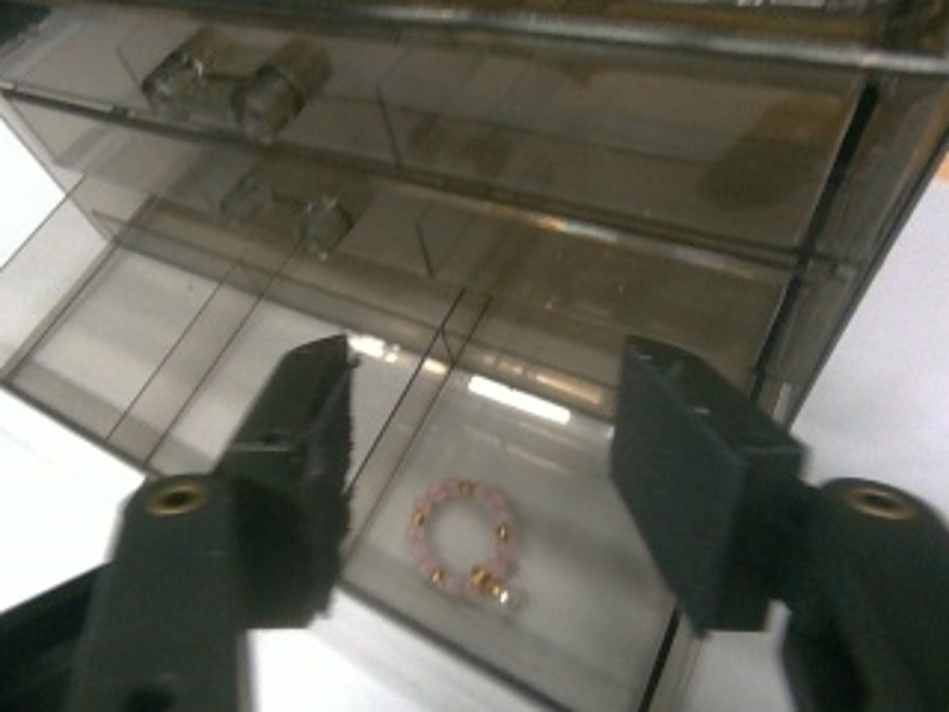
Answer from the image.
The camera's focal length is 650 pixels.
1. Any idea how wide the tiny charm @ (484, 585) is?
2.4 centimetres
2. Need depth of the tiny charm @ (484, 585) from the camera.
14.9 centimetres
